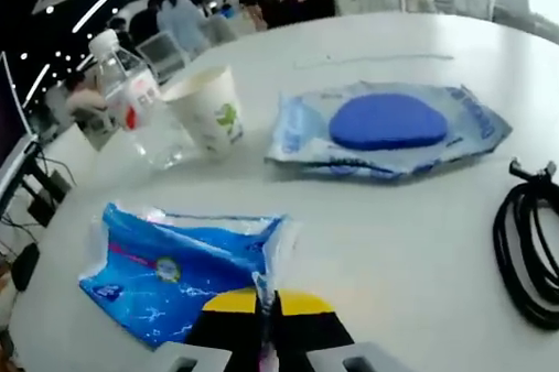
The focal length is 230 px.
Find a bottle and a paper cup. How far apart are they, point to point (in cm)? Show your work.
Bottle: pixel (136, 104), depth: about 19.9 cm
Paper cup: pixel (205, 109), depth: about 18.8 cm
Gap across the image: about 8.1 cm
Depth gap = 19.9 - 18.8 = 1.1 cm
Total distance = sqrt(gap across the image^2 + depth gap^2) = sqrt(8.1^2 + 1.1^2) = 8.2 cm
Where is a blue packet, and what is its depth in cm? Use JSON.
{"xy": [180, 275], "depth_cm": 13.9}
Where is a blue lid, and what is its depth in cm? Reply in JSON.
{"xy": [389, 128], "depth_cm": 16.9}
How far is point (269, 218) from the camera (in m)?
0.16
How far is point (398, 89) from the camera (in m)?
0.20
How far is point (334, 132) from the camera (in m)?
0.18
